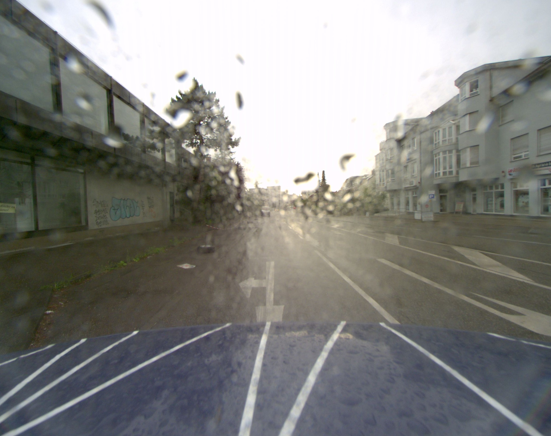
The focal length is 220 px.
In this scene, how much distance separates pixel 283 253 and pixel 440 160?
75.4 feet

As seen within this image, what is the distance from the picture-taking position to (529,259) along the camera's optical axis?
256 inches

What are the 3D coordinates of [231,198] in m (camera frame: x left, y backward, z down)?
(5.46, -26.80, -2.35)

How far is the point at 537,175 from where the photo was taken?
14978 millimetres

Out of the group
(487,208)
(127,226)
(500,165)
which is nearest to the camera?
(127,226)

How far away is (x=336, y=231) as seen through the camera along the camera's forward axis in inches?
575

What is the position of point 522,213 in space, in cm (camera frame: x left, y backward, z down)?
(-1805, -1680, -40)

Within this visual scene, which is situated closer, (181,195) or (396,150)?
(181,195)

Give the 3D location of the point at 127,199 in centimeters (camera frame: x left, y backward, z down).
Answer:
(863, -1254, -108)

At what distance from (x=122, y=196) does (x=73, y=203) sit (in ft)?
6.99

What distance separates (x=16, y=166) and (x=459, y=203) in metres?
30.4

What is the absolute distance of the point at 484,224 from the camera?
15.1m

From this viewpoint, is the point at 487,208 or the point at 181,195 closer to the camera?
the point at 181,195

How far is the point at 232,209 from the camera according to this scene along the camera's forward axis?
1317 inches

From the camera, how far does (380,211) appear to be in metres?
39.3

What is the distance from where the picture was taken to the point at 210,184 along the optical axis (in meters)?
21.1

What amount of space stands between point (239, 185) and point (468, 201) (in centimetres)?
2523

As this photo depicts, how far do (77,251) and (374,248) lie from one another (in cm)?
1105

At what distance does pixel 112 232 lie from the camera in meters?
11.3

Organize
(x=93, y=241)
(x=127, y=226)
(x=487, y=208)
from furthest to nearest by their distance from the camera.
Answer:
(x=487, y=208) > (x=127, y=226) > (x=93, y=241)

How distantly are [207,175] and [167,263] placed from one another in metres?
15.5

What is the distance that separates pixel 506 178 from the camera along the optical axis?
688 inches

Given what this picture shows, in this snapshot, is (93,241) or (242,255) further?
(93,241)
